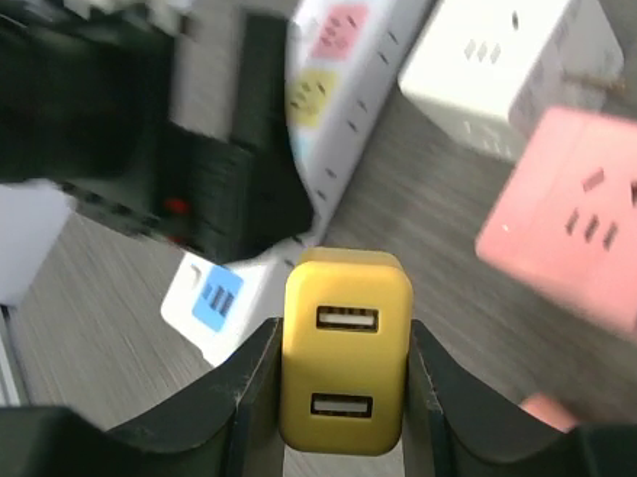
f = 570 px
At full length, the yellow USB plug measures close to 1.6 inches.
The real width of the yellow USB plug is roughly 1.0 inches.
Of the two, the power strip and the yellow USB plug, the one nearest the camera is the yellow USB plug.
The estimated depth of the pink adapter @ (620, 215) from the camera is 6.5 inches.
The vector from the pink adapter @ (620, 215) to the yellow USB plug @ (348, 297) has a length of 3.9 inches.
